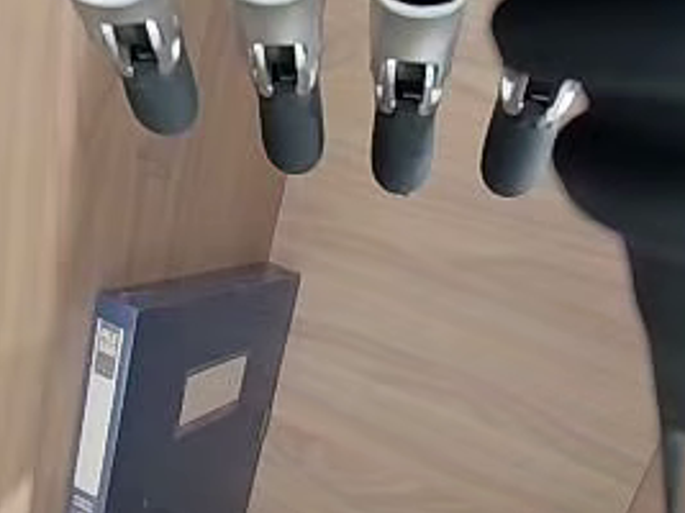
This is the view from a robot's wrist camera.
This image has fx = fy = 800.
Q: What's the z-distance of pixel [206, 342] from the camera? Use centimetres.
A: 58.6 centimetres
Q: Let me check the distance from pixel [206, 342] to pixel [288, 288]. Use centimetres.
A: 11.0 centimetres
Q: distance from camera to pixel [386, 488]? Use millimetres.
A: 671 millimetres
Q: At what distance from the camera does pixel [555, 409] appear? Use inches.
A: 24.2 inches
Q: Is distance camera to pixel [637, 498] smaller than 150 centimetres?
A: yes
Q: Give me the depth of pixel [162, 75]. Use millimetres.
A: 163 millimetres
